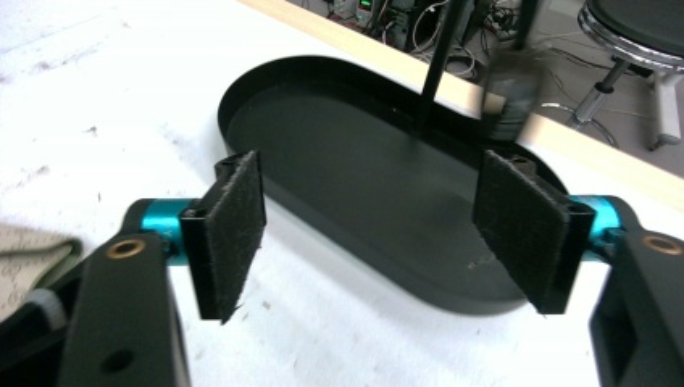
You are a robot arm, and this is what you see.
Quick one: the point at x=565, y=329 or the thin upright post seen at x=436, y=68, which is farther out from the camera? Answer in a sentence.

From the camera's viewpoint, the farther of the thin upright post seen at x=436, y=68 and the point at x=565, y=329 is the thin upright post seen at x=436, y=68.

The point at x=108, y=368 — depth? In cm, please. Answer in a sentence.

The camera is separated from the point at x=108, y=368 by 4.7 centimeters.

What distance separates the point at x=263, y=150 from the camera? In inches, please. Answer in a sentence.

The distance from the camera to the point at x=263, y=150 is 11.8 inches.

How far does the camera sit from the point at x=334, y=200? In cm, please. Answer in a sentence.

Looking through the camera, the point at x=334, y=200 is about 27.3 centimeters away.

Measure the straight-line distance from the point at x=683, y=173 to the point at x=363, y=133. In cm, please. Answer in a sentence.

The distance of the point at x=683, y=173 from the point at x=363, y=133 is about 136.2 centimeters.

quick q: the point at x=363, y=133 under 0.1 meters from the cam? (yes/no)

No

